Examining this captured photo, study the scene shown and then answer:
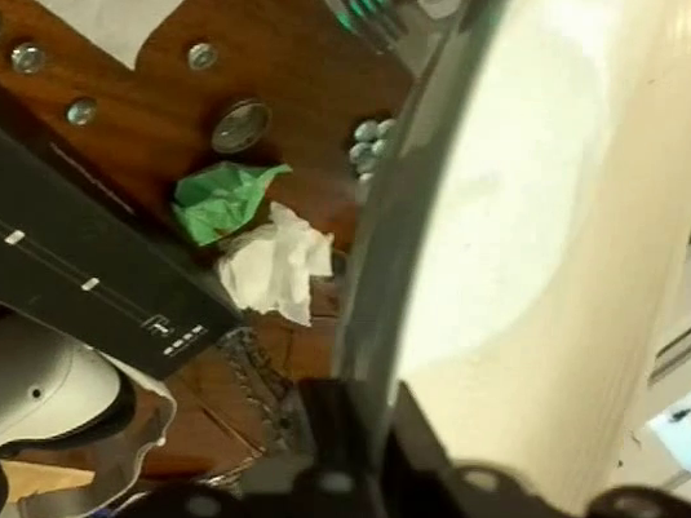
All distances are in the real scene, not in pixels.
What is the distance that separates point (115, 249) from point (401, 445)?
1.397ft

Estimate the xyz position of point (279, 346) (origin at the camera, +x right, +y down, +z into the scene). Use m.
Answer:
(-0.064, 0.085, 0.919)

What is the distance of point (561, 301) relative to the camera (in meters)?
0.230

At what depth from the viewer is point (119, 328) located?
615mm

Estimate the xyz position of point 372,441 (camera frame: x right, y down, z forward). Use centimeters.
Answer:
(0.4, 2.8, 14.8)

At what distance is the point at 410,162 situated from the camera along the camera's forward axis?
0.159 meters

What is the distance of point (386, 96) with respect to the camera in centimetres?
71.2

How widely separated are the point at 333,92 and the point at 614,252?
45.2cm

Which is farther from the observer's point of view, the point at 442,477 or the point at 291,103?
the point at 291,103

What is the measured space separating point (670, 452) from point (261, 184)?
189.9 centimetres

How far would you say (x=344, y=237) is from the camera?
84.6 centimetres

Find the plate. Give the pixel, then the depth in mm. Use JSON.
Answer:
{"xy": [544, 194], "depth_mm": 213}

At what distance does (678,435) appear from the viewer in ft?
7.718

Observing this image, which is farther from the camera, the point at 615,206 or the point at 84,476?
the point at 84,476

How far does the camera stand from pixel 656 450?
2.304 metres

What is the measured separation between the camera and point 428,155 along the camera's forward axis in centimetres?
15.7

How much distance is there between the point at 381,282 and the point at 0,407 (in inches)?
19.86

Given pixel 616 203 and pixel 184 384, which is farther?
pixel 184 384
